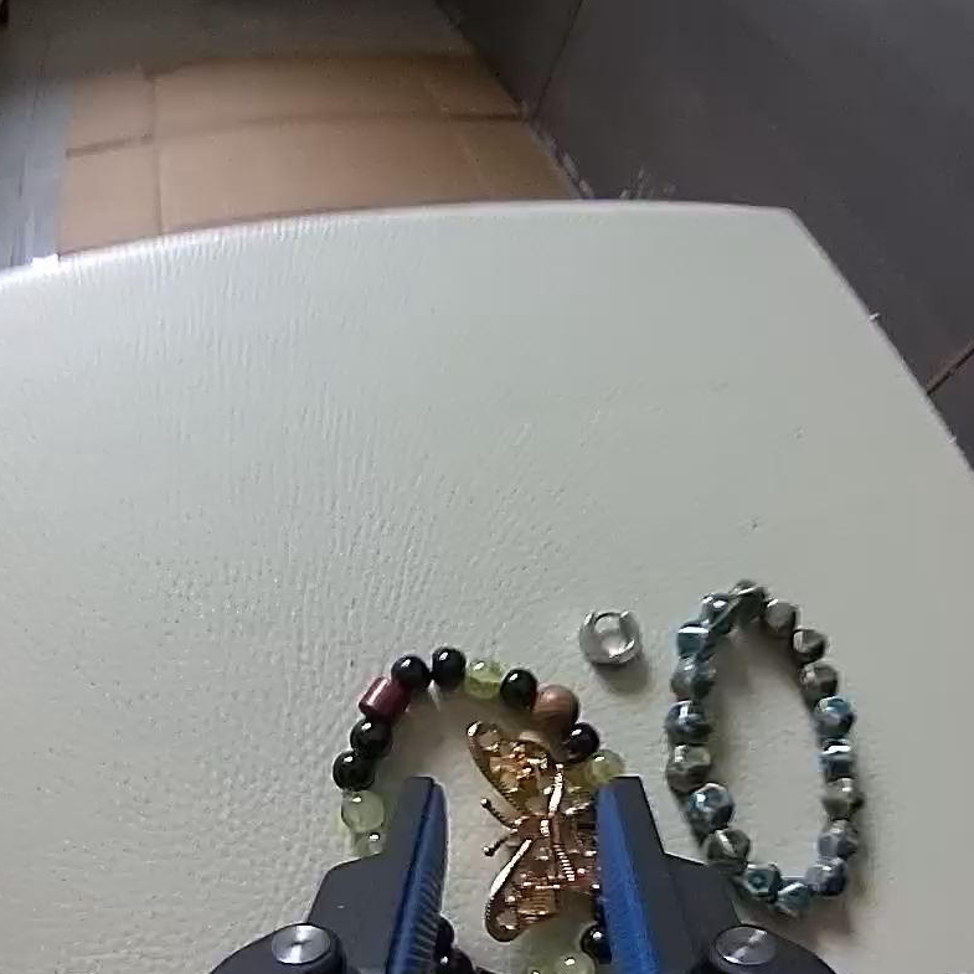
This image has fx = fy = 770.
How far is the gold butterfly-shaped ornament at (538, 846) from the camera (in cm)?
15.1
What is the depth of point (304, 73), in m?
0.939
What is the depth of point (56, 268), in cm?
16.4
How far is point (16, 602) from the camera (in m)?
0.130
